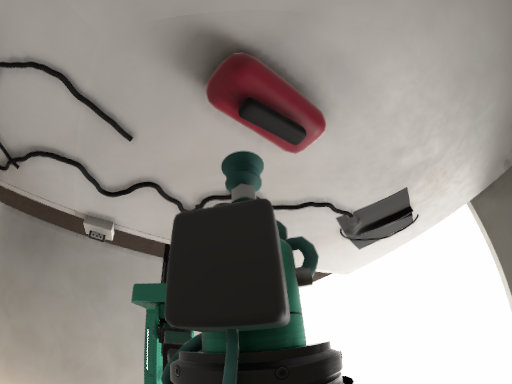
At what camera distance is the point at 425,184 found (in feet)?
1.803

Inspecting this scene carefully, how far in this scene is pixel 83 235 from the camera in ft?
6.689

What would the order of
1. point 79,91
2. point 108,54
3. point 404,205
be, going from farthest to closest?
1. point 404,205
2. point 79,91
3. point 108,54

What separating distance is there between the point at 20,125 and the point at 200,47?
0.416m

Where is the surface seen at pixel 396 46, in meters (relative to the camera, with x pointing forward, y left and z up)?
(0.264, -0.219, 0.227)

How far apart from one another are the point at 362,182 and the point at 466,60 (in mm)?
375

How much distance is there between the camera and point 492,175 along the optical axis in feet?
1.804

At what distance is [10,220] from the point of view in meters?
1.491

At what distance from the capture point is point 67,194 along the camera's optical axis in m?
0.462

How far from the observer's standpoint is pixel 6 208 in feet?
4.927

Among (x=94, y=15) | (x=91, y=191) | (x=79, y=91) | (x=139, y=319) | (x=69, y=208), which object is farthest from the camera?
(x=139, y=319)

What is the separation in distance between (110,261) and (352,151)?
2565 millimetres

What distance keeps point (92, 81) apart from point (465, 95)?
27.75 inches

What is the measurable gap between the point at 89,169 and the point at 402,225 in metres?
0.974

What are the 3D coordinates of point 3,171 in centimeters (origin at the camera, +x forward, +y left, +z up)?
(36.0, 69.4, 5.6)

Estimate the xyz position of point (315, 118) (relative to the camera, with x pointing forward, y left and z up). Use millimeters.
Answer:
(315, -86, 106)

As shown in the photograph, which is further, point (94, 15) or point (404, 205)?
point (404, 205)

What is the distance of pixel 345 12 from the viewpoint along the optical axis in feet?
0.759

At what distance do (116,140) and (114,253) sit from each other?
7.740 ft

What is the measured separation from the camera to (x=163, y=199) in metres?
0.510

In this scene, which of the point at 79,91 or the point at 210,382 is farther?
the point at 79,91

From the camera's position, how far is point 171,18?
22.7cm

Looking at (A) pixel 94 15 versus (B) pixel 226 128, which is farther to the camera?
(B) pixel 226 128
